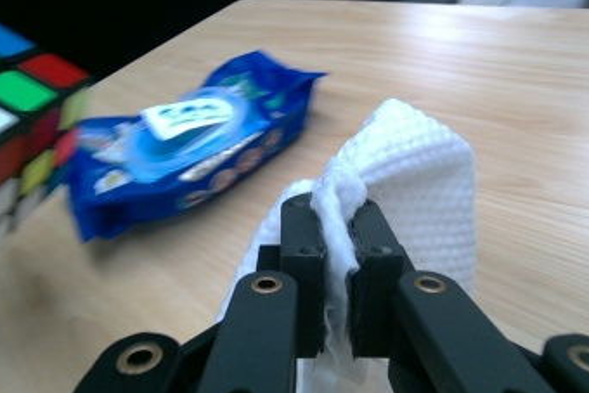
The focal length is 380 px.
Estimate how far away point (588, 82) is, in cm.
27.6
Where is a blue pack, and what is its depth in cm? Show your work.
Pixel: (160, 158)
Opposite edges: (68, 192), (310, 93)
Size in the image = √((310 - 68)² + (192 - 93)²) = 261 px
Actual size ≈ 18.6 cm
Distance from the camera = focal length × actual size / size in the image = 380 × 18.6 / 261 = 27.1 cm
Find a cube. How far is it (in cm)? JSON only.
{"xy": [14, 77], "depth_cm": 12.5}
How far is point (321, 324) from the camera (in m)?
0.078
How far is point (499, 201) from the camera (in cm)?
21.8
